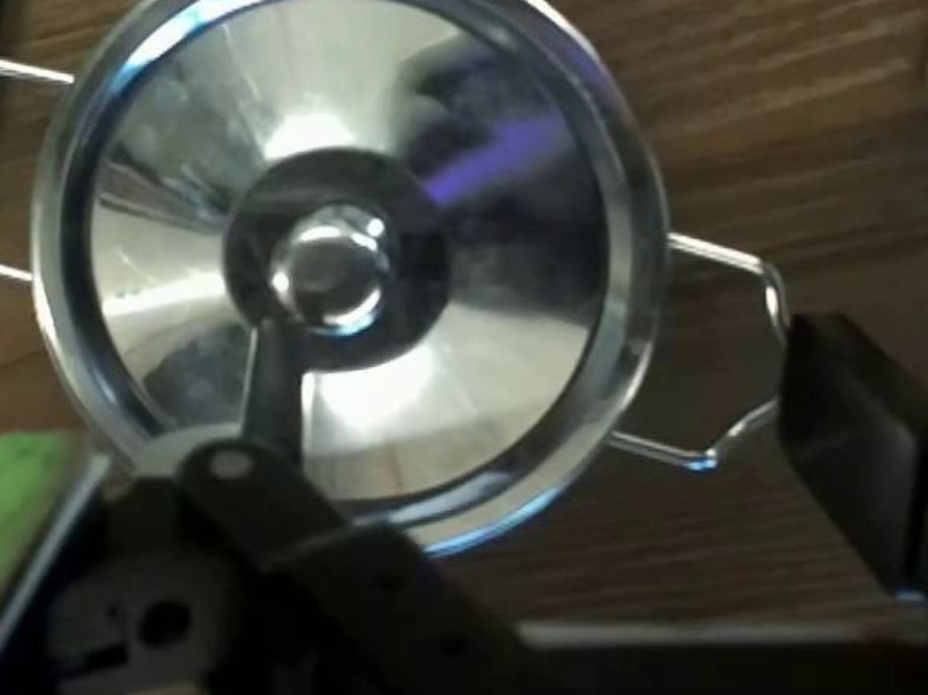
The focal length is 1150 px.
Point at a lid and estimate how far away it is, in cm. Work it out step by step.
Pixel: (347, 202)
Edge pixels: (47, 142), (656, 308)
Apparent size = sqrt((656 - 47)**2 + (308 - 142)**2) = 631 px
True size ~ 10.1 cm
Distance from the camera = focal length * true size / apparent size = 1150 * 10.1 / 631 = 18.4 cm
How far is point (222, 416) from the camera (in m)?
0.194
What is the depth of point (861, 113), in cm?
19.6
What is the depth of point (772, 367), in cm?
20.9
